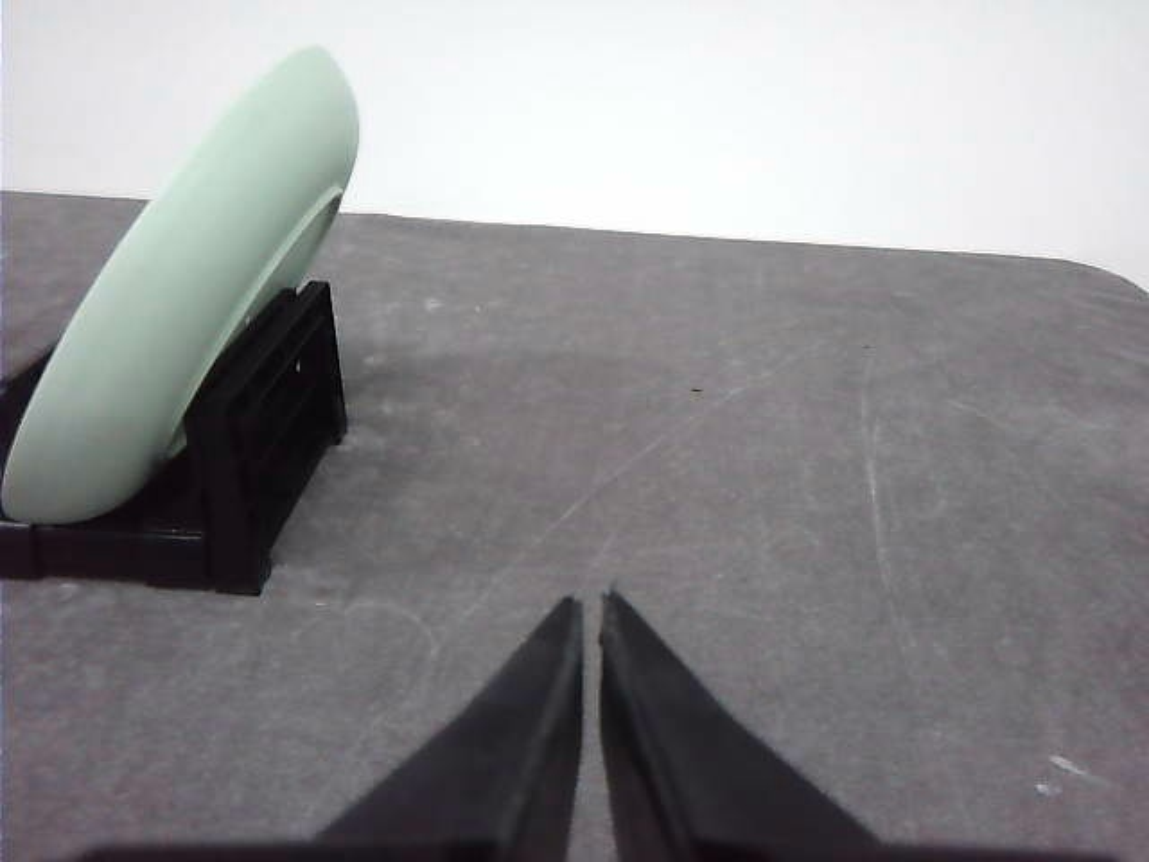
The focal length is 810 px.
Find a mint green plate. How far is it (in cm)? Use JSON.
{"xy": [234, 232], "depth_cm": 23.6}
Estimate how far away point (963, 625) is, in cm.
31.4
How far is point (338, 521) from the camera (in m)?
0.350
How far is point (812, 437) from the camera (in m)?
0.431
